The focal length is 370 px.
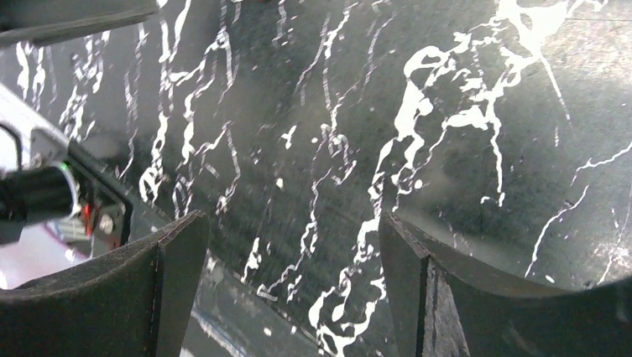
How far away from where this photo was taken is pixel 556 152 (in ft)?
0.563

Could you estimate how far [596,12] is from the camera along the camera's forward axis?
0.507 ft

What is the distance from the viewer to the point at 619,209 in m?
0.163

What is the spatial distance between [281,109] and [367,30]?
0.250 ft

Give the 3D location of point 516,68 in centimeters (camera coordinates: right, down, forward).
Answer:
(9.6, -5.3, 17.3)

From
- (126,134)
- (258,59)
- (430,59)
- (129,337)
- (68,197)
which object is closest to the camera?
(129,337)

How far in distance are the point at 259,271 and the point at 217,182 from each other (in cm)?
7.9

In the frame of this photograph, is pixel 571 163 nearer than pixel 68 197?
Yes

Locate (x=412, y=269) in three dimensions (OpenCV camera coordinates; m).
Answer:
(0.027, 0.025, 0.102)

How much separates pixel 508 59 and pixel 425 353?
14.5 cm

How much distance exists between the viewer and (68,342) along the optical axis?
61 mm

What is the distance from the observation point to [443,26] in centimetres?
18.6

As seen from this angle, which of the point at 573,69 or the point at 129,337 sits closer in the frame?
the point at 129,337

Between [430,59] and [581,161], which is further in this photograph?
[430,59]

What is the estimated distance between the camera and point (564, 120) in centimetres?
16.8

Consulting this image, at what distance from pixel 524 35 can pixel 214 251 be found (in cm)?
26.6

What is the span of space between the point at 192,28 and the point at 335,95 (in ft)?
0.440

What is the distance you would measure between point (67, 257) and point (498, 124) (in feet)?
1.701

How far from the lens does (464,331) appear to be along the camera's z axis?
0.229ft

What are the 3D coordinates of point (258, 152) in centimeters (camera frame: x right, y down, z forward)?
(-4.2, -1.9, 26.5)

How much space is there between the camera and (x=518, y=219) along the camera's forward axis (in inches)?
7.31

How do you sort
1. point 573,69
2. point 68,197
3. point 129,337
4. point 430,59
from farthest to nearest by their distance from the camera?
1. point 68,197
2. point 430,59
3. point 573,69
4. point 129,337

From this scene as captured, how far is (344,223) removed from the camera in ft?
0.783
